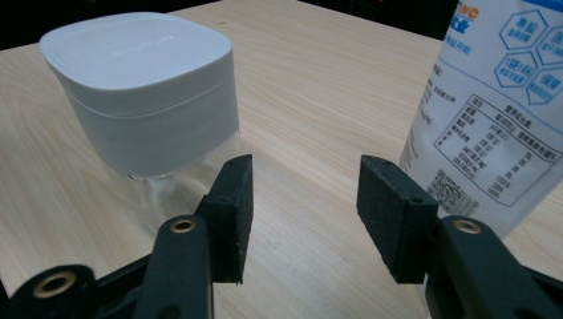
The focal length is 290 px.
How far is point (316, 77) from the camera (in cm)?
35.9
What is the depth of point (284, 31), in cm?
47.1
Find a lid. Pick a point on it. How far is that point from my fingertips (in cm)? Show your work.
Where the fingertips would meet: at (303, 181), depth ≈ 11.2 cm
Lid: at (136, 61), depth ≈ 12.4 cm
Ahead = object depth - fingertip depth = 12.4 - 11.2 = 1.2 cm
Right of the fingertips ≈ -7.1 cm
Down from the fingertips ≈ -5.1 cm
Distance = √(ahead² + right² + down²) = √(1.2² + (-7.1)² + (-5.1)²) = 8.8 cm
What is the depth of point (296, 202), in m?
0.215
